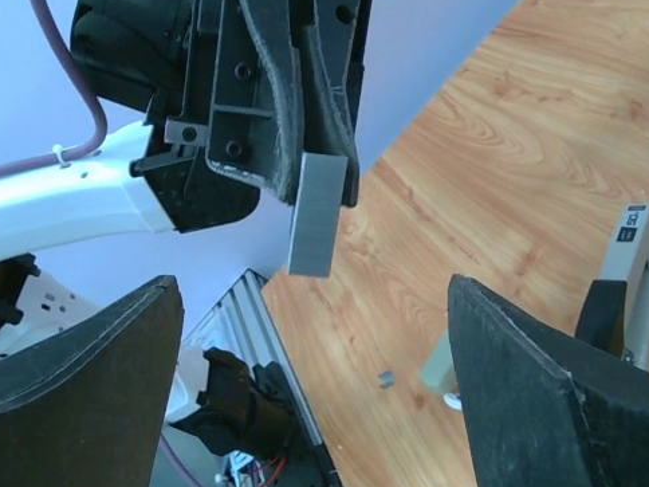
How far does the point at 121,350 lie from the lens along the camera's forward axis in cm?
10.4

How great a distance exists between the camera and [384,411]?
592 millimetres

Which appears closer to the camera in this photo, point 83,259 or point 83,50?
point 83,50

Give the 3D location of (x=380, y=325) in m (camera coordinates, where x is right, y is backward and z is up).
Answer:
(0.063, -0.657, -0.092)

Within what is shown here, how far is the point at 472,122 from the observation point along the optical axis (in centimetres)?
71.8

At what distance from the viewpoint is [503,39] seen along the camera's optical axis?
0.76 meters

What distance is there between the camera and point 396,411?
22.88 inches

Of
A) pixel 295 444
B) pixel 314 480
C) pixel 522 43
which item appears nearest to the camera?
pixel 314 480

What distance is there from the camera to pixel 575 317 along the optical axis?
1.629 ft

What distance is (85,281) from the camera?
838 mm

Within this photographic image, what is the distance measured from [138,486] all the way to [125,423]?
0.02 m

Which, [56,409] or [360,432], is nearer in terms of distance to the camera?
[56,409]

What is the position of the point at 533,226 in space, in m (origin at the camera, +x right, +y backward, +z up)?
(0.208, -0.576, 0.018)

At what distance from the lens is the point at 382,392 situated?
0.60 m

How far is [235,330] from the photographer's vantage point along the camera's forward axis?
858 mm

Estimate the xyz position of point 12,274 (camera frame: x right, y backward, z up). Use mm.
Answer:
(-250, -456, -25)

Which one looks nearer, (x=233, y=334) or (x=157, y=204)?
(x=157, y=204)

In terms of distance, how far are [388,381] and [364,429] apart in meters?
0.06

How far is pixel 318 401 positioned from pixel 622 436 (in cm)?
62.5

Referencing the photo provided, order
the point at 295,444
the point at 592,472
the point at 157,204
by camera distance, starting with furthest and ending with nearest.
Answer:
1. the point at 295,444
2. the point at 157,204
3. the point at 592,472

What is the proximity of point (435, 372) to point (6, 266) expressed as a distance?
36.4cm

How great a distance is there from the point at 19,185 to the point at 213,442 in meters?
0.34

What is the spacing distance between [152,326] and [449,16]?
0.80m
